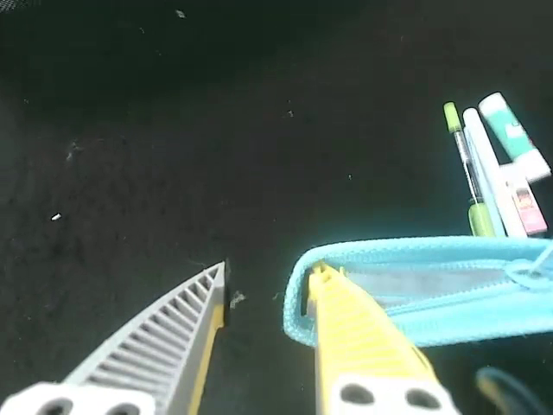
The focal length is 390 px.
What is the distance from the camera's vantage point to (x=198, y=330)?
0.335 ft

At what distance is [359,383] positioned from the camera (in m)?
0.07

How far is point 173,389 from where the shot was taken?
81mm

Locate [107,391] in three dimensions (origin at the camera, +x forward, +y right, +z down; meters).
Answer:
(0.074, -0.030, 0.035)

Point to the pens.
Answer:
(489, 172)

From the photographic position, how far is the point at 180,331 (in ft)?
0.33

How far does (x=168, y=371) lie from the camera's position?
0.283ft

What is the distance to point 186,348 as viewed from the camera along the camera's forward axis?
3.71 inches

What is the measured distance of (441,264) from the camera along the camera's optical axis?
14.7 centimetres

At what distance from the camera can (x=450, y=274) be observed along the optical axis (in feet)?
0.48

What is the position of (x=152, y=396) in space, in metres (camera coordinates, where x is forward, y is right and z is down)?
(0.078, -0.023, 0.038)
